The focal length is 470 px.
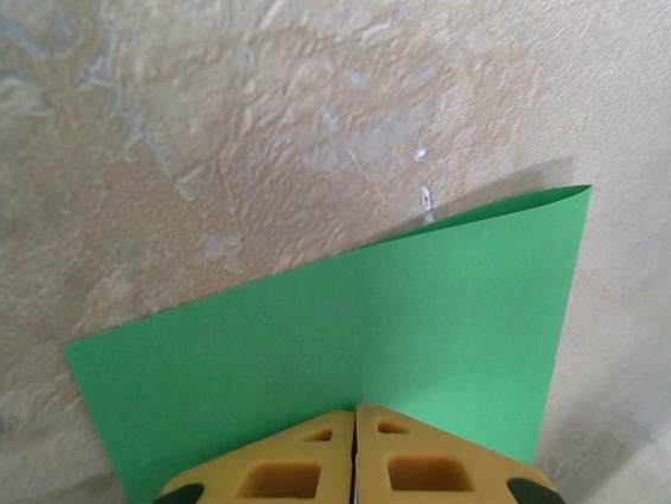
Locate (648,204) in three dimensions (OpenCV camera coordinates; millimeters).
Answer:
(85, -13, 123)

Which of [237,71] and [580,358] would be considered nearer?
[237,71]

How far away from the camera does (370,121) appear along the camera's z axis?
70mm

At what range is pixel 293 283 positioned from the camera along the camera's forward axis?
0.07 meters

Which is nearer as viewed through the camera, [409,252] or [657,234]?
[409,252]

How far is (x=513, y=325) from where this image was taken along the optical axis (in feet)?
0.35

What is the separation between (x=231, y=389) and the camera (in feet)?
0.24

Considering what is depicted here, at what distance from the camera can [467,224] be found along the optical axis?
0.285 ft

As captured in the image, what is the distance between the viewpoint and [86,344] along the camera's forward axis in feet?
0.20

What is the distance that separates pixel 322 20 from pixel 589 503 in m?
0.21

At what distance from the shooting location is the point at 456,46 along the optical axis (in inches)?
2.86

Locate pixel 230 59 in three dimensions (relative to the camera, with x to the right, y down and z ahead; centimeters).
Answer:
(-1.3, -2.3, 5.7)

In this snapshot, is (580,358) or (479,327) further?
(580,358)

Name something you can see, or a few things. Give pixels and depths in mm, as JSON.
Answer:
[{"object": "sheet", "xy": [388, 331], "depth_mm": 86}]

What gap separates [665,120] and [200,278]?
11.6 centimetres

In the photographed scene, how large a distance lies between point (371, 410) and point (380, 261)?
29 millimetres

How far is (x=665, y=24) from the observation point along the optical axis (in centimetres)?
9.8
